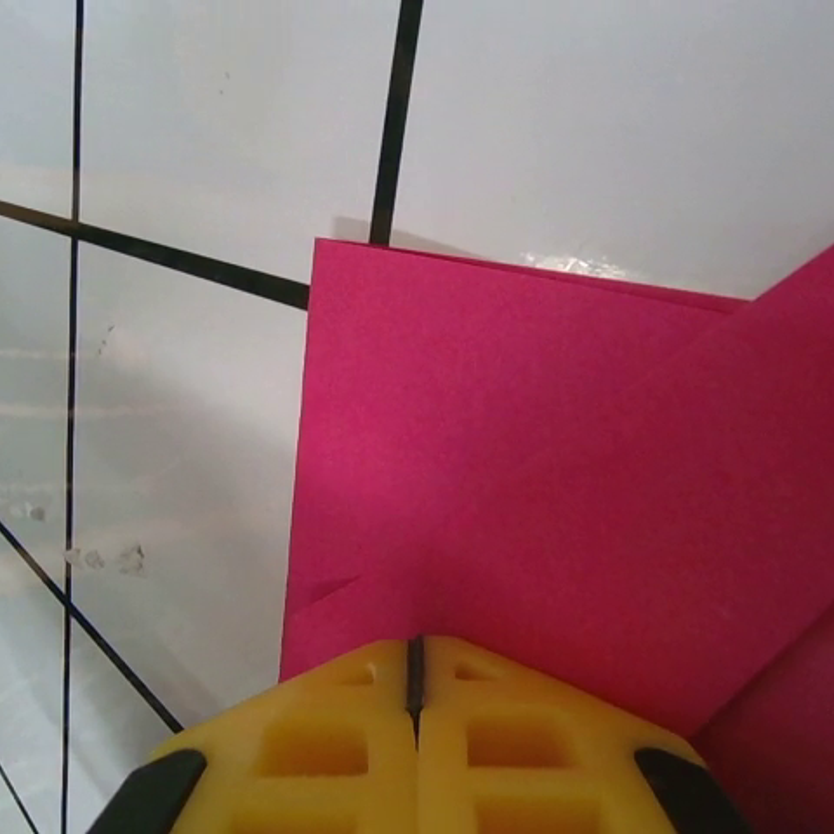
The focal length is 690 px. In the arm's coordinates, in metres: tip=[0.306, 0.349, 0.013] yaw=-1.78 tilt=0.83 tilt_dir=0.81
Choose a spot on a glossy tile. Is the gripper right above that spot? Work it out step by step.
Glossy tile: at (235, 155)
Spot straight below the gripper: (431, 670)
Error right in the picture ≈ -0.039 m
Error up in the picture ≈ 0.079 m
Picture right, in the arm's axes = (cos(yaw), sin(yaw)) = (cos(-1.78), sin(-1.78)) = (-0.208, -0.978)
Picture up, in the arm's axes = (-sin(yaw), cos(yaw)) = (0.978, -0.208)
Move = error right * picture right + error up * picture up = -0.039 * (-0.208, -0.978) + 0.079 * (0.978, -0.208) = (0.085, 0.022) m
New position = tip + move = (0.306, 0.349) + (0.085, 0.022) = (0.391, 0.371) m
Length of the move = sqrt(0.085^2 + 0.022^2) = 0.088 m
Lined up (within 0.02 m)? 0.088 >= 0.02, so no
